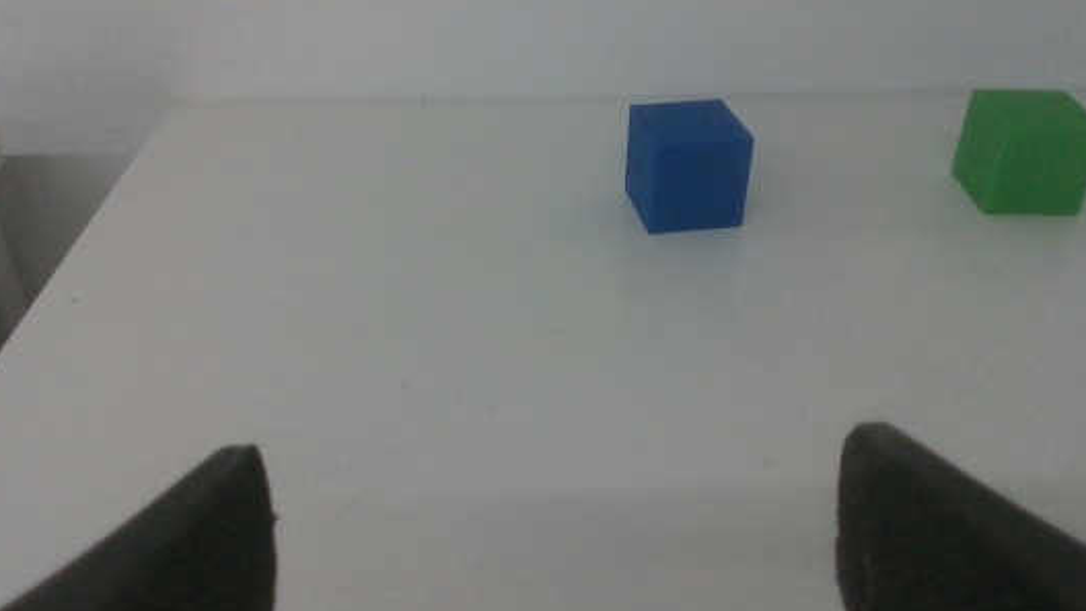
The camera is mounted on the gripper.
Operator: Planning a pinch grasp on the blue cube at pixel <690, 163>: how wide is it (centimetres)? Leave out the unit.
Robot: 6.4
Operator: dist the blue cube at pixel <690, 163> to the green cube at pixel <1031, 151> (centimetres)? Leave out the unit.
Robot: 17.6
